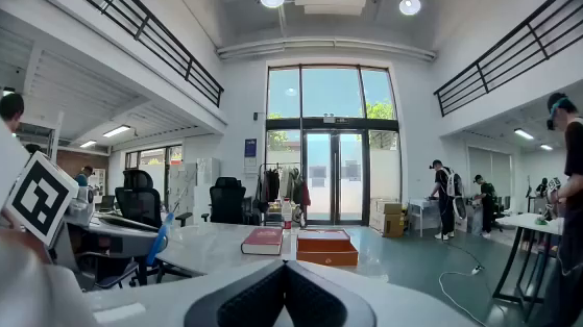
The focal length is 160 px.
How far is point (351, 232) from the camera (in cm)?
314.0
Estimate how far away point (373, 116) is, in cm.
359.3
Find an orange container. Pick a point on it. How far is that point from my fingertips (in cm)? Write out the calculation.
Where the fingertips would meet: at (279, 258), depth ≈ 10.7 cm
Orange container: at (324, 247), depth ≈ 67.2 cm
Ahead = object depth − fingertip depth = 67.2 − 10.7 = 56.5 cm
Right of the fingertips ≈ 16.8 cm
Down from the fingertips ≈ 23.1 cm
Straight-line distance = √(ahead² + right² + down²) = √(56.5² + 16.8² + 23.1²) = 63.3 cm
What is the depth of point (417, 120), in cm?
317.8
